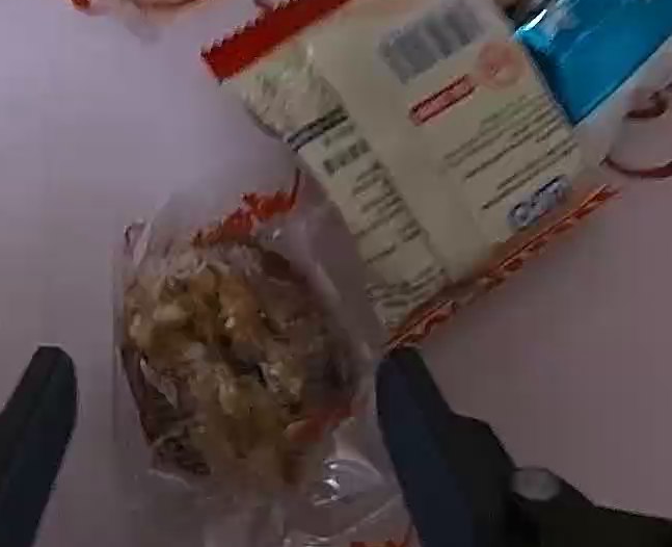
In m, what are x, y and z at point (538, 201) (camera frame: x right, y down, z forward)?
(0.046, -0.015, 0.138)

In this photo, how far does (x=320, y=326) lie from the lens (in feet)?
0.437

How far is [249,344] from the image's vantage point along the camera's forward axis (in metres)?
0.120

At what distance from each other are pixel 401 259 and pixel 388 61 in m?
0.043

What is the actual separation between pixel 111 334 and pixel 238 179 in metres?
0.048

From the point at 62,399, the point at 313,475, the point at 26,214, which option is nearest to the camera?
the point at 62,399

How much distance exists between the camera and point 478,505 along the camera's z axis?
79 millimetres

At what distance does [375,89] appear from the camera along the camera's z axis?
5.29 inches

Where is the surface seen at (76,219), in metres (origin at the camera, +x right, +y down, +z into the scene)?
(-0.063, -0.012, 0.146)

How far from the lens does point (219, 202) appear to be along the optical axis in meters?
0.150

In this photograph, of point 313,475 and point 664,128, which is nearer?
point 313,475

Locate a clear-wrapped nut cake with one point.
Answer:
(239,363)

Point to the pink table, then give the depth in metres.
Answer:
(15, 154), 0.147 metres

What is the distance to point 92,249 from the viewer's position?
14.6cm

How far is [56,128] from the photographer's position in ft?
0.489

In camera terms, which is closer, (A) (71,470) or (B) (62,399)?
(B) (62,399)

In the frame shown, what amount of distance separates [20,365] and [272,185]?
7.7 cm

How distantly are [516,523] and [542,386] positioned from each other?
0.077 metres

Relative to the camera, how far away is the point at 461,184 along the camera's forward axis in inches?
5.35
